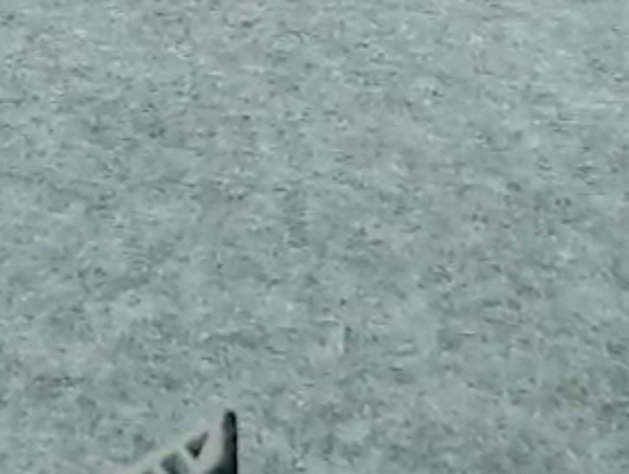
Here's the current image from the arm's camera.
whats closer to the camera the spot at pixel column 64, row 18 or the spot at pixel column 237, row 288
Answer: The spot at pixel column 237, row 288
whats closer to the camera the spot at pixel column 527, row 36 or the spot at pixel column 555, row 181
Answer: The spot at pixel column 555, row 181
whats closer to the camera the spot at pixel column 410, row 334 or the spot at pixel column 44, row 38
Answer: The spot at pixel column 410, row 334
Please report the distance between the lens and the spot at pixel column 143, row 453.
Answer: 219mm
